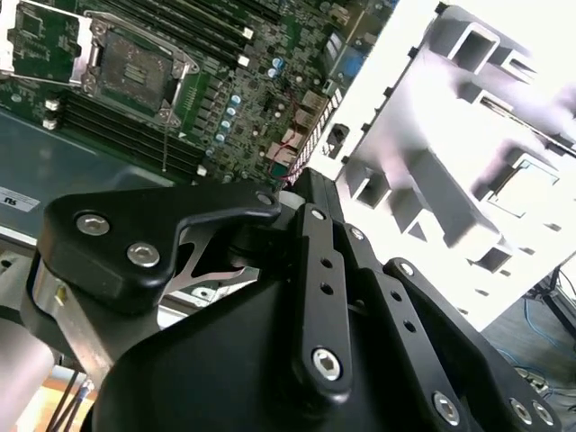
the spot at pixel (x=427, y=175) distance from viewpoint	34.7 cm
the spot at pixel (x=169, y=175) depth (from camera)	37.4 cm
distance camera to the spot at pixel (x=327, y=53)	27.1 cm
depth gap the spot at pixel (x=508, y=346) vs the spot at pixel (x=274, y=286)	165.8 cm
